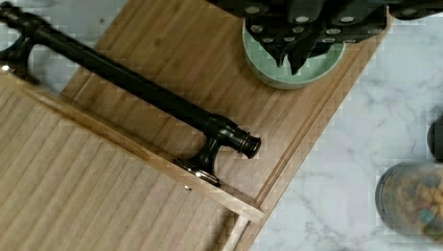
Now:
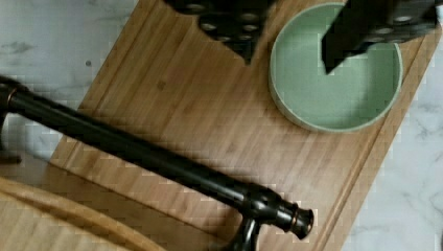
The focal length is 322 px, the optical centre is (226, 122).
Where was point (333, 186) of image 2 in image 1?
[288, 135]
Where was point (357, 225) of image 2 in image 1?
[306, 170]
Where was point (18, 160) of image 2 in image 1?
[38, 83]
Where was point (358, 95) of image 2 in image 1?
[316, 63]
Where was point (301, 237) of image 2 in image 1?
[249, 156]
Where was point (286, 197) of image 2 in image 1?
hidden
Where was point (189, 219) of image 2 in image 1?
[168, 150]
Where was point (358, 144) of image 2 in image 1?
[312, 104]
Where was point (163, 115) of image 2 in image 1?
[157, 66]
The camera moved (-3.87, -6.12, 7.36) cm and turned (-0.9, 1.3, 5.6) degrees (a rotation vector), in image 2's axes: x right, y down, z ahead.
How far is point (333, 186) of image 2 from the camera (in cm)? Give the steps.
Same point in image 1: (288, 135)
Lens distortion: small
Corrected for the turn = (288, 135) rotated by (0.9, -1.3, -5.6) degrees = (281, 124)
Disparity in y = 124 - 186 = -62 px
Pixels from centre = 124 - 122 = 2 px
Depth = (focal length * move down - pixels from centre * move ahead) / disparity = (322 * (-6.12) - 2 * 7.36) / (-62) = (-1970.64 - 14.72) / (-62) = -1985.36 / (-62) = 32.0 cm
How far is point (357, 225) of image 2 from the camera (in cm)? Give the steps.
Same point in image 1: (306, 170)
Lens distortion: small
Corrected for the turn = (306, 170) rotated by (0.9, -1.3, -5.6) degrees = (302, 157)
Disparity in y = 157 - 225 = -68 px
Pixels from centre = 157 - 122 = 35 px
Depth = (focal length * move down - pixels from centre * move ahead) / disparity = (322 * (-6.12) - 35 * 7.36) / (-68) = (-1970.64 - 257.6) / (-68) = -2228.24 / (-68) = 32.8 cm
